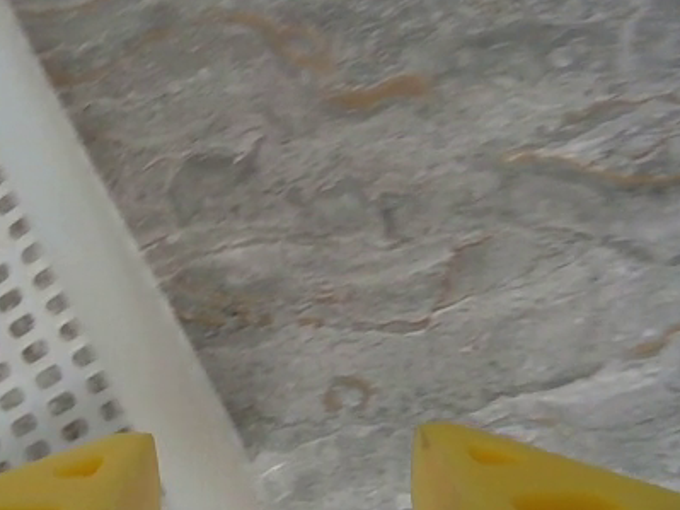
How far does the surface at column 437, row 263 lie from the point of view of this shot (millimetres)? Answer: 201 mm
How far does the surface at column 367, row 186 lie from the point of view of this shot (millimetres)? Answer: 202 mm
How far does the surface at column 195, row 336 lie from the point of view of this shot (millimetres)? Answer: 211 mm
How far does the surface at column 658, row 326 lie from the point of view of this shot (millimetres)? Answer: 194 mm
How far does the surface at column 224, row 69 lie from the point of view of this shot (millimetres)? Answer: 206 mm
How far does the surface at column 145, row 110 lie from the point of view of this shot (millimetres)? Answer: 210 mm
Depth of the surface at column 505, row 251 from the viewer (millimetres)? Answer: 198 mm
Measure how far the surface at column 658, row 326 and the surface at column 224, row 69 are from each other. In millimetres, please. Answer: 148 mm
